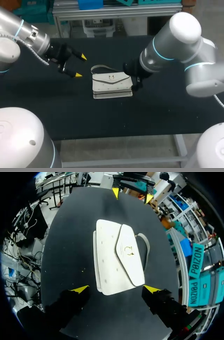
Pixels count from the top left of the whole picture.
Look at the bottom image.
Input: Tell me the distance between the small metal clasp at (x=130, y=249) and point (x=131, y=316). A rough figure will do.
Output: 223 mm.
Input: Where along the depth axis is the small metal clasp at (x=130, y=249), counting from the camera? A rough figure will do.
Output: 198 mm.
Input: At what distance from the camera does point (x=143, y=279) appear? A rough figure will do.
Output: 190 mm.
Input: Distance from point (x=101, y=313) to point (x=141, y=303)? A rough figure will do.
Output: 143 mm.
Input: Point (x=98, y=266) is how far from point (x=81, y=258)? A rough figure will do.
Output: 79 mm.
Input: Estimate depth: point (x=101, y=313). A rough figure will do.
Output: 168 mm.
